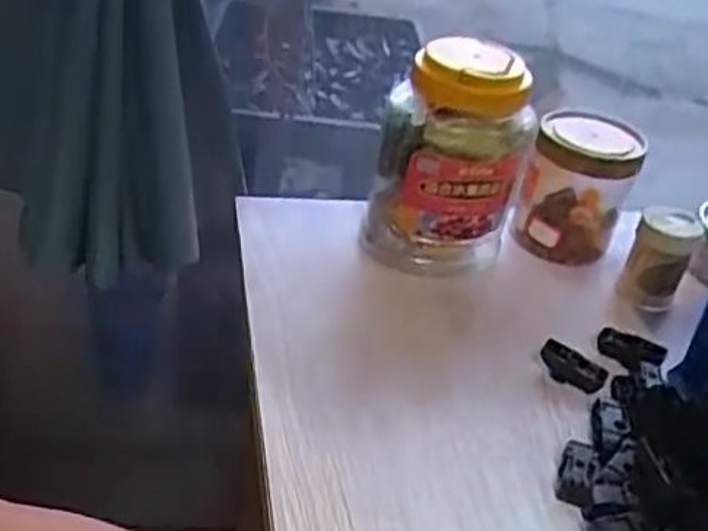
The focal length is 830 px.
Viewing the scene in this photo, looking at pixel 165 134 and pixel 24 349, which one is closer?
pixel 165 134

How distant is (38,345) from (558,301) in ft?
2.401

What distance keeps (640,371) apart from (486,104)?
21.3 centimetres

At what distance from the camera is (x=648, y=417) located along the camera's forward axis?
1.758ft

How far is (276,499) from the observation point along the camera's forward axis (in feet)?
1.479

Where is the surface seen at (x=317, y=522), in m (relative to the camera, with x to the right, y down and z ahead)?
(-0.020, 0.141, 0.451)

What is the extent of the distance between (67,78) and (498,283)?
43.4cm

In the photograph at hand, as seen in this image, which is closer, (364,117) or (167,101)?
(167,101)

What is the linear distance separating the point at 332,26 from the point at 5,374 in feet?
2.510

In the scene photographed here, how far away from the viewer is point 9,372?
113.6 centimetres

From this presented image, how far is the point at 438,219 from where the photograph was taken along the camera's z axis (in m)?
0.632

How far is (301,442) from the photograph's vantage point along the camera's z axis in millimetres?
495

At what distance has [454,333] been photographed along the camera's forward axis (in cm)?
62.0

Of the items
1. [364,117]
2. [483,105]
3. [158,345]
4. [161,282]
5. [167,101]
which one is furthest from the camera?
[364,117]

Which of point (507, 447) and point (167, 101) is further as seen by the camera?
point (167, 101)

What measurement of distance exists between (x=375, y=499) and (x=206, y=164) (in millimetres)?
658

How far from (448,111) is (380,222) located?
10.8 cm

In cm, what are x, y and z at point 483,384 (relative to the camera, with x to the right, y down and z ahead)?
(9.0, 8.3, 58.2)

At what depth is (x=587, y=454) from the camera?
1.658 feet

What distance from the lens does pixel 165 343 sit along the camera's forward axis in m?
1.010

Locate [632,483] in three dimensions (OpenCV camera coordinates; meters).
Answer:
(0.160, 0.126, 0.486)

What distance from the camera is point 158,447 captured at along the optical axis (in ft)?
3.766

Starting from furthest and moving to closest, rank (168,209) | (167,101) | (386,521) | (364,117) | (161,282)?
(364,117) > (161,282) > (168,209) > (167,101) > (386,521)
